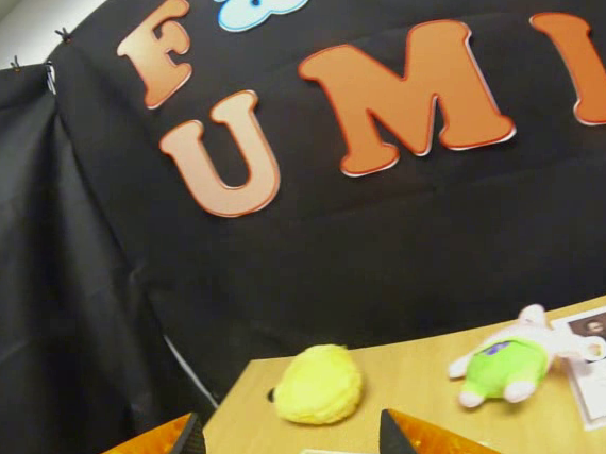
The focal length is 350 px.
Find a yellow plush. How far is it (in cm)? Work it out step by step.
Position in the image: (319, 385)
Opposite edges: (275, 385), (364, 385)
Apparent size = 364 - 275 = 89 px
Real size ~ 14.4 cm
Depth = focal length * real size / apparent size = 350 * 14.4 / 89 = 56.6 cm
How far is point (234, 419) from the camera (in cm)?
63.2
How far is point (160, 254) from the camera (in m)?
0.92
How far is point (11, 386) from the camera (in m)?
0.58
